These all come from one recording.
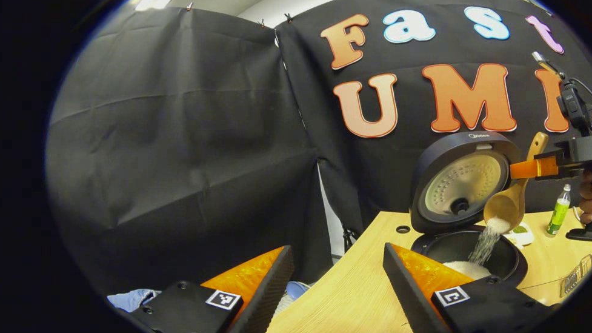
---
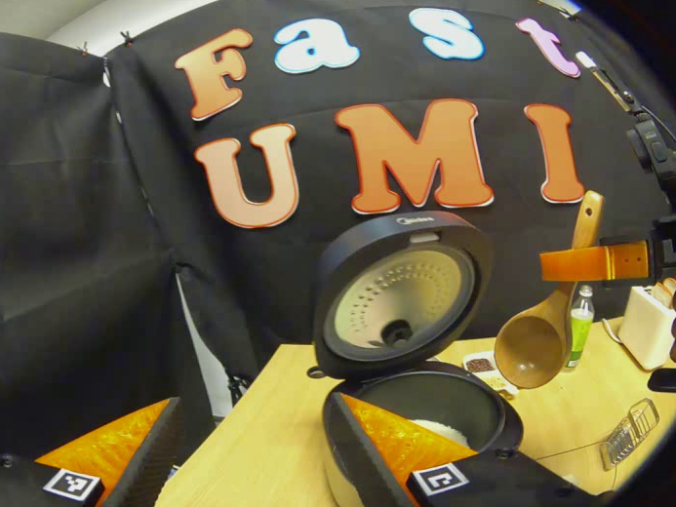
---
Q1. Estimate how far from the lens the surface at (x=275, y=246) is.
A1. 85.0 cm

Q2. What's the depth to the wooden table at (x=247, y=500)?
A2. 30.1 cm

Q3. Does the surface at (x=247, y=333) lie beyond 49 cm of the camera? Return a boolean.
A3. True

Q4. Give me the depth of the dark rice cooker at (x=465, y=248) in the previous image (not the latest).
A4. 27.3 cm

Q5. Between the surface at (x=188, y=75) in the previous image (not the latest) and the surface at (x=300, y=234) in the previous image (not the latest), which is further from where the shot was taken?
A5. The surface at (x=300, y=234) in the previous image (not the latest)

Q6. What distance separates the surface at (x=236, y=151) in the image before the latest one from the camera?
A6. 72.6 cm

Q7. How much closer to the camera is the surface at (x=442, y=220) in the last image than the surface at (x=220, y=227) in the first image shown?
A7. 33.6 cm

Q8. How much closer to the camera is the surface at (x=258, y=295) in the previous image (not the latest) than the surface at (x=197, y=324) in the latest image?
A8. 93.6 cm

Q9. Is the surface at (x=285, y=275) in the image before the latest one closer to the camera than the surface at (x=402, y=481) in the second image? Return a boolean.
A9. False

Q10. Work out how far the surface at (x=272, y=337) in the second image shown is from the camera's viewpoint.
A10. 98.9 cm

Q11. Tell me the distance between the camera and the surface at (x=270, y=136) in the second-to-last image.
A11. 86.5 cm

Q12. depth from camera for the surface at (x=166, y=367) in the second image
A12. 85.4 cm

